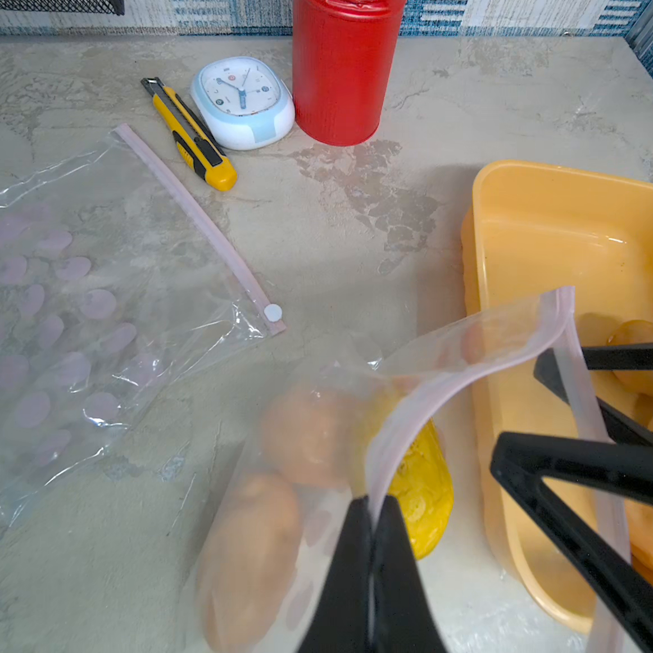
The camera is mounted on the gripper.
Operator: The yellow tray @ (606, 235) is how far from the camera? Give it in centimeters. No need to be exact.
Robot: 44 cm
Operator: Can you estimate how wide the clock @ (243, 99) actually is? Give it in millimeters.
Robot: 94 mm
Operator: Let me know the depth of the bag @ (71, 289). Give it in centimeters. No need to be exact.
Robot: 32 cm
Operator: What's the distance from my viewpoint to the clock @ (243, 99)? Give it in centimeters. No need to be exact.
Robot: 40 cm
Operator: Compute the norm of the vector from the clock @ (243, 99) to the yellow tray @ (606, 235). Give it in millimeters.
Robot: 432 mm
